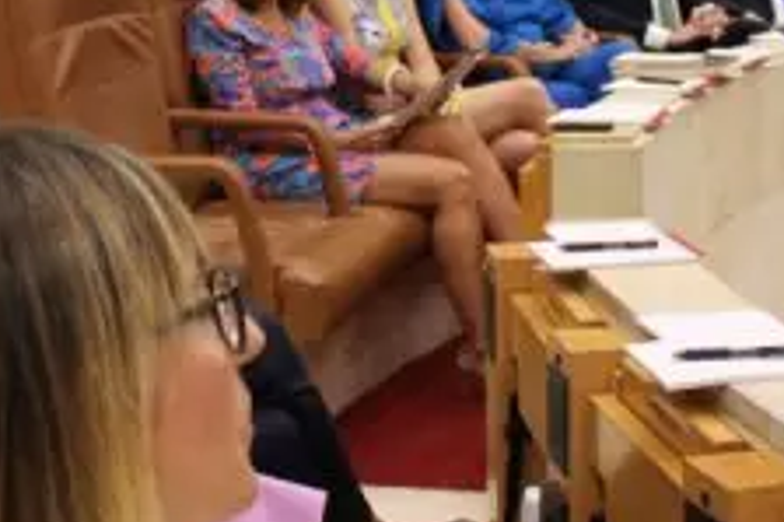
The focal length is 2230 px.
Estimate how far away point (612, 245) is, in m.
2.170
